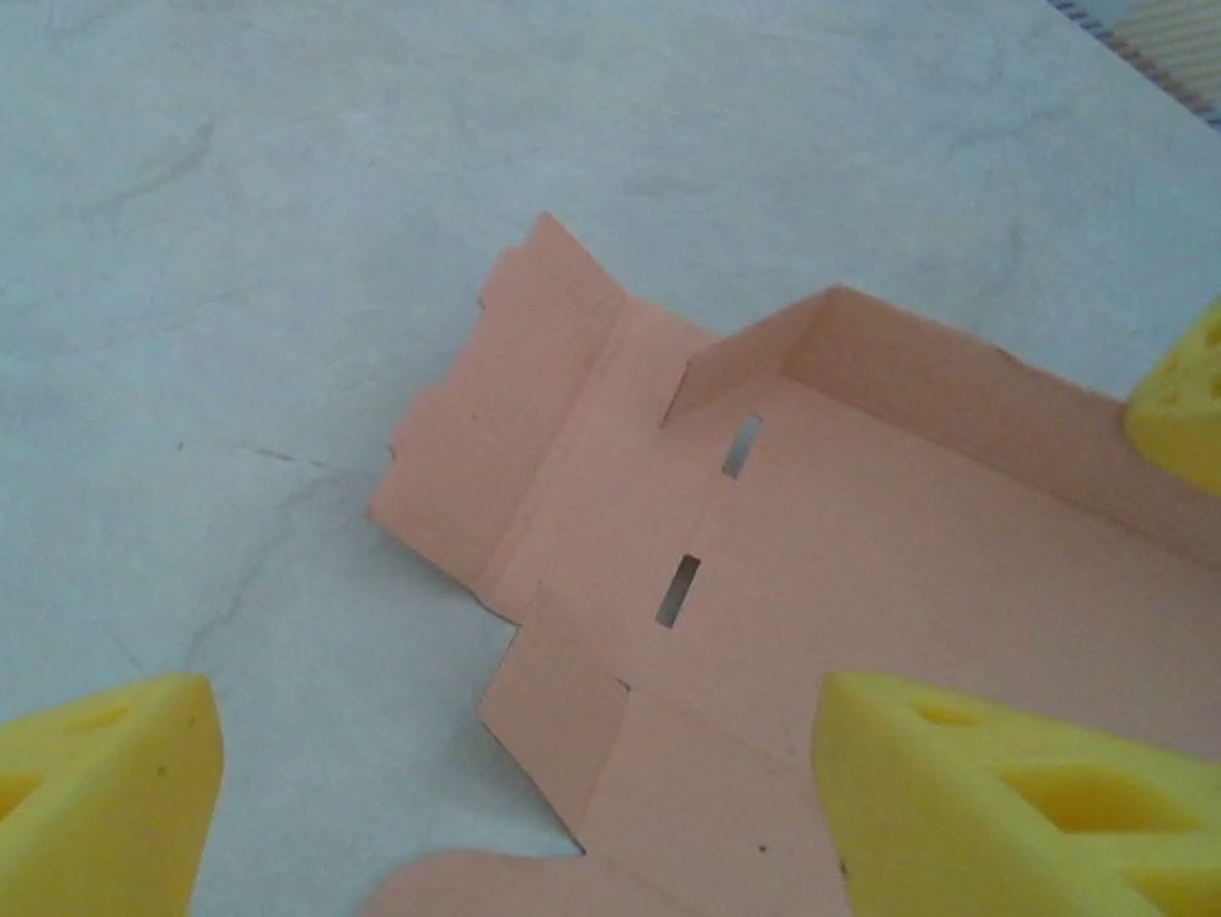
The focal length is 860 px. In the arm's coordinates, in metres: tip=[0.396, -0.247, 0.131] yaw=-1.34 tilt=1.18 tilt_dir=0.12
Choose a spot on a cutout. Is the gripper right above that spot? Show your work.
Cutout: at (688, 565)
Where the gripper would land: (381, 907)
Gap right in the image ≈ 0.073 m
Gap up in the image ≈ 0.078 m
Image right, in the arm's axes = (cos(yaw), sin(yaw)) = (cos(-1.34), sin(-1.34)) = (0.229, -0.973)
Image up, in the arm's axes = (-sin(yaw), cos(yaw)) = (0.973, 0.229)
Move = gap right × image right + gap up × image up = 0.073 × (0.229, -0.973) + 0.078 × (0.973, 0.229) = (0.093, -0.053) m
Goal = tip + move = (0.396, -0.247) + (0.093, -0.053) = (0.489, -0.300) m
Length of the move = √(0.093² + (-0.053)²) = 0.107 m
Lined up (within 0.02 m)? 0.107 ≥ 0.02, so no
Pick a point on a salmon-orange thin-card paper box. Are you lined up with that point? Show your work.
Salmon-orange thin-card paper box: at (707, 521)
Where the gripper would land: (381, 907)
Gap right in the image ≈ 0.078 m
Gap up in the image ≈ 0.090 m
Image right, in the arm's axes = (cos(yaw), sin(yaw)) = (cos(-1.34), sin(-1.34)) = (0.229, -0.973)
Image up, in the arm's axes = (-sin(yaw), cos(yaw)) = (0.973, 0.229)
Move = gap right × image right + gap up × image up = 0.078 × (0.229, -0.973) + 0.090 × (0.973, 0.229) = (0.105, -0.055) m
Goal = tip + move = (0.396, -0.247) + (0.105, -0.055) = (0.501, -0.302) m
Length of the move = √(0.105² + (-0.055)²) = 0.119 m
Lined up (within 0.02 m)? 0.119 ≥ 0.02, so no
